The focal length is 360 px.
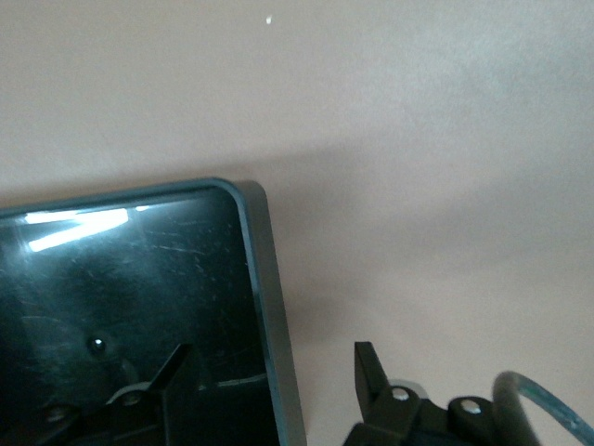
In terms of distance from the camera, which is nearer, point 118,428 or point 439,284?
point 118,428

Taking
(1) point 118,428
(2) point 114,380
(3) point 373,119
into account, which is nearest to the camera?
(1) point 118,428

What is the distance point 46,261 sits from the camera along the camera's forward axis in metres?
0.245

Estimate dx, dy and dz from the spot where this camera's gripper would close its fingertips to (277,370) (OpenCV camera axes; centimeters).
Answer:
(0.0, 1.3, 1.5)

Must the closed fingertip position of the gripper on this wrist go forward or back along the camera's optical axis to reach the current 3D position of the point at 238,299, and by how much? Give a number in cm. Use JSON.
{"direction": "forward", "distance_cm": 8.1}

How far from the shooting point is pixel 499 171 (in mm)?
235

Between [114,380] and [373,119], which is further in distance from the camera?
[114,380]

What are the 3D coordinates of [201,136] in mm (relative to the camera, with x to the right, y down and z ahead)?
(-66, -60, 243)

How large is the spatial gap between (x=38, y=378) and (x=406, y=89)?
329mm

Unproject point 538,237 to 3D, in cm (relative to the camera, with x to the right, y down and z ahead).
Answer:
(16.2, 0.9, 24.2)

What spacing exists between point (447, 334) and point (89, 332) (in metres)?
0.258

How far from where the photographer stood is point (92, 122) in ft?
0.803

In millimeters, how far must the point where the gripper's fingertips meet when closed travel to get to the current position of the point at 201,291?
99

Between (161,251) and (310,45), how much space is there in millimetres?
166

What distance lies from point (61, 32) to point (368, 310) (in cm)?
28.2

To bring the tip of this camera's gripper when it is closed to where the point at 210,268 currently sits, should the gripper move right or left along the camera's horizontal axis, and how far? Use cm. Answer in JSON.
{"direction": "left", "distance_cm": 4.9}

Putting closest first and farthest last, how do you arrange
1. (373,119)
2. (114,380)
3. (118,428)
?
(118,428)
(373,119)
(114,380)

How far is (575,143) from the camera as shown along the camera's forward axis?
0.228 meters

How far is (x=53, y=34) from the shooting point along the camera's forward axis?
0.772 ft

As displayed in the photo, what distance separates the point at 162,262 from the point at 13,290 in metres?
0.111

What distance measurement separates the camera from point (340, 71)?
229mm

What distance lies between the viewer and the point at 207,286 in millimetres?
244

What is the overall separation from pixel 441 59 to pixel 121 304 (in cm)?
26.7

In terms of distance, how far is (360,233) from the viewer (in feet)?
0.820

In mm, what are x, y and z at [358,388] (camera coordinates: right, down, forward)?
(23, 65, 141)

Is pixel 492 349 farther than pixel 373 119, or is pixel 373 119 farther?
pixel 492 349

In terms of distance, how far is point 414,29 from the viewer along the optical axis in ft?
0.725
